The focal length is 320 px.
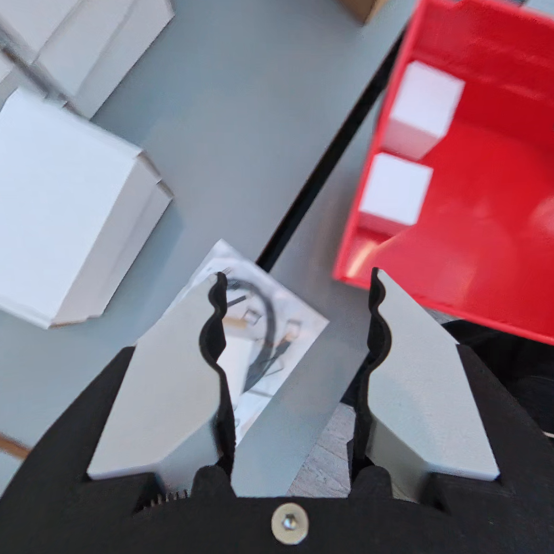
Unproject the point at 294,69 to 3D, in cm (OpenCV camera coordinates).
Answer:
(2.3, -24.4, 40.2)

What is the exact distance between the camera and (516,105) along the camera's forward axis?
285 mm

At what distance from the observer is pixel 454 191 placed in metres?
0.32

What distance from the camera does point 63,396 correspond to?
1.199 feet

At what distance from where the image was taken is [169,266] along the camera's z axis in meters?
0.38

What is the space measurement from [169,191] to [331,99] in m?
0.22

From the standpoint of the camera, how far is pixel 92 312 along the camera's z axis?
0.35 metres

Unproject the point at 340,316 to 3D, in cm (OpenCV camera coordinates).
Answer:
(8.1, 5.1, 39.0)

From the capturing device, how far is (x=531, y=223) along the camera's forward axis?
31.3cm

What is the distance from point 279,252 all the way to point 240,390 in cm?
17.3

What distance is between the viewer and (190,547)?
46 millimetres

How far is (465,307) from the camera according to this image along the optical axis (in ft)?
1.01

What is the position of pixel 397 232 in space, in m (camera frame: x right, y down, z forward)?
(0.115, -0.041, 0.300)

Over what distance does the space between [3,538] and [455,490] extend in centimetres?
7.7

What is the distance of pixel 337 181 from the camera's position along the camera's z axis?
0.40 m
